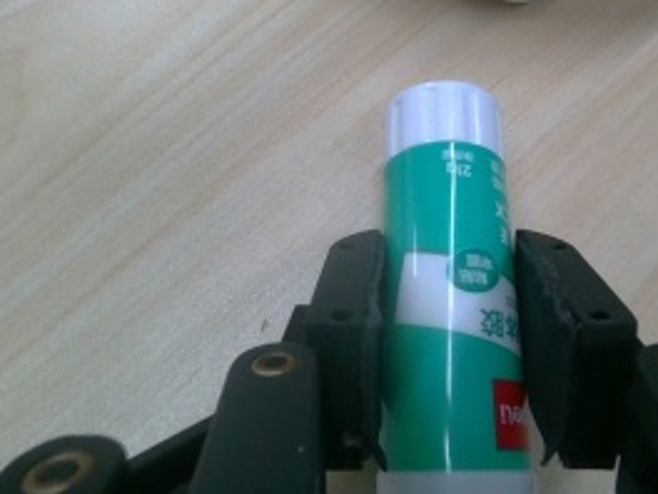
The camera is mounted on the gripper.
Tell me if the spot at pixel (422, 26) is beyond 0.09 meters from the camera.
yes
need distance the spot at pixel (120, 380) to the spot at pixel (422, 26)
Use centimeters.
11.3 centimeters
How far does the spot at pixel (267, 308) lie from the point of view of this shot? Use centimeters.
11.7 centimeters
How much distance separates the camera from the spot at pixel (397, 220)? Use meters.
0.096 meters
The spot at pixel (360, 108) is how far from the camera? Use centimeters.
13.4 centimeters
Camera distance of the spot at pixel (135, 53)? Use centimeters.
14.2 centimeters
